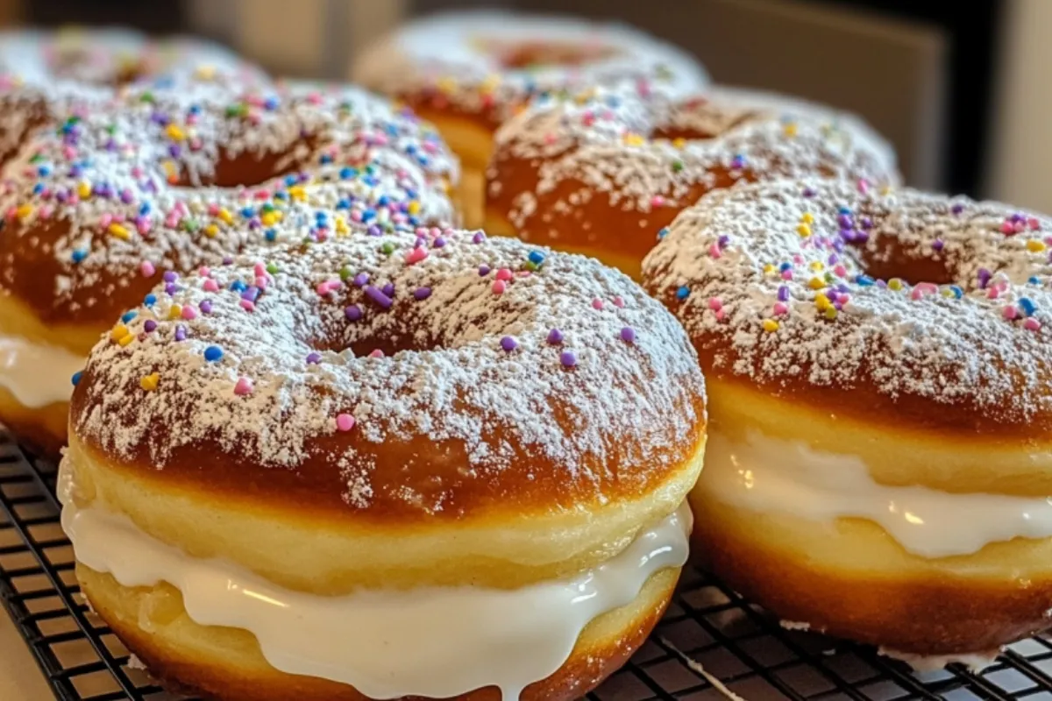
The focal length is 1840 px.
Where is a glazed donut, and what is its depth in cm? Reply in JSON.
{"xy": [656, 162], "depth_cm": 40.3}
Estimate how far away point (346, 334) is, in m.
0.337
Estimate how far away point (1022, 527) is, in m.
0.324
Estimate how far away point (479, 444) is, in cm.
30.3
